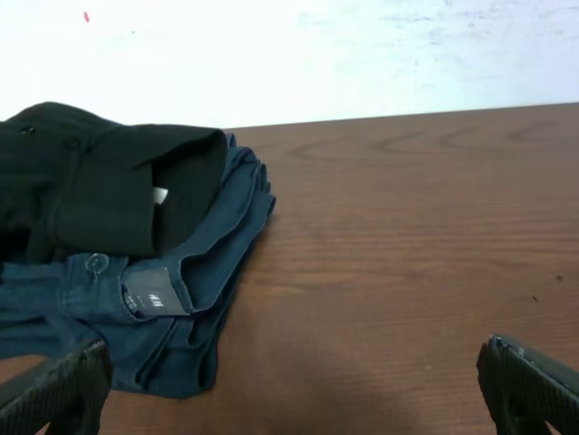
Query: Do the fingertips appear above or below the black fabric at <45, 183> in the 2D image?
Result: In the 2D image, the fingertips are below the black fabric at <45, 183>.
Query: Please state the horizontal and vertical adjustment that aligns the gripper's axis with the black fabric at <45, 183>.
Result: The gripper should go 18 cm to the left and 3 cm down.
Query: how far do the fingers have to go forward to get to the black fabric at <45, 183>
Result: Looks like 19 cm.
